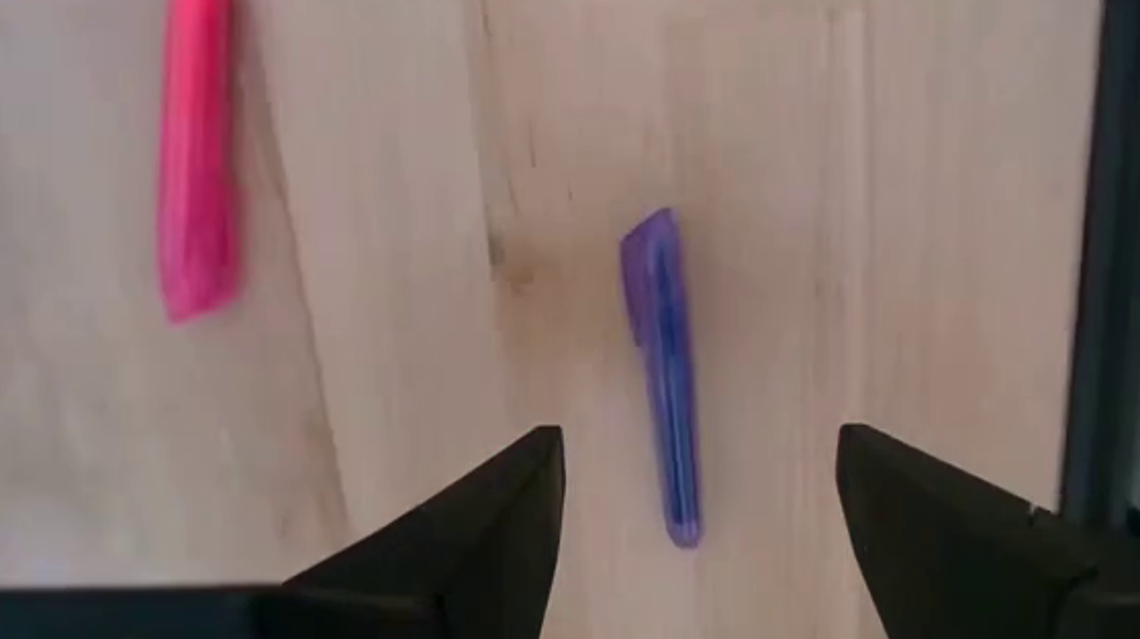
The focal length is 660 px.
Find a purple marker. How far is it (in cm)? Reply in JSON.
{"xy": [665, 370], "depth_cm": 16.7}
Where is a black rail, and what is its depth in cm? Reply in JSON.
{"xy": [1132, 280], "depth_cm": 17.2}
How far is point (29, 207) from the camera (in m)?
0.154
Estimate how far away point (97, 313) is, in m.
0.161
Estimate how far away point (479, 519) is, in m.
0.072
